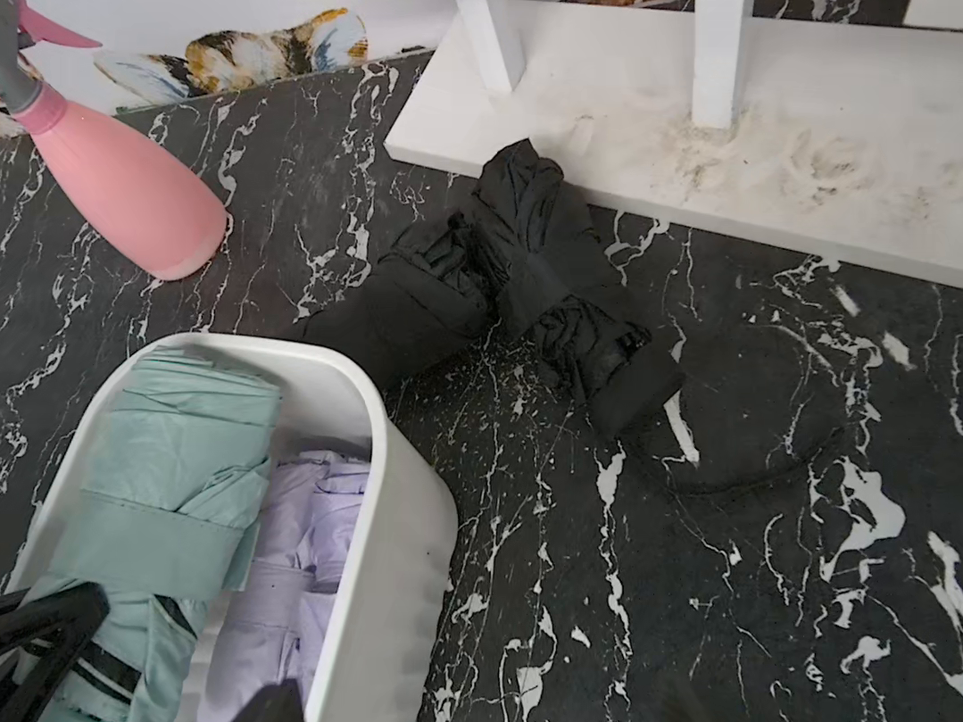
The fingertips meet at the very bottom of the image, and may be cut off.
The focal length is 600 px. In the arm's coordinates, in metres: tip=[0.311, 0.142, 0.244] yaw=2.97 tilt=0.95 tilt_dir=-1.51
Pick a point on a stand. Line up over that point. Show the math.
Stand: at (857, 200)
Spot straight below the gripper: (630, 693)
Offset right in the picture ~ 0.151 m
Offset up in the picture ~ 0.237 m
Picture right, in the arm's axes = (cos(yaw), sin(yaw)) = (cos(2.97), sin(2.97)) = (-0.985, 0.171)
Picture up, in the arm's axes = (-sin(yaw), cos(yaw)) = (-0.171, -0.985)
Move = offset right * picture right + offset up * picture up = 0.151 * (-0.985, 0.171) + 0.237 * (-0.171, -0.985) = (-0.189, -0.208) m
Goal = tip + move = (0.311, 0.142) + (-0.189, -0.208) = (0.122, -0.066) m
Length of the move = sqrt((-0.189)**2 + (-0.208)**2) = 0.281 m
Lined up before moving (within 0.02 m)? 0.281 >= 0.02, so no
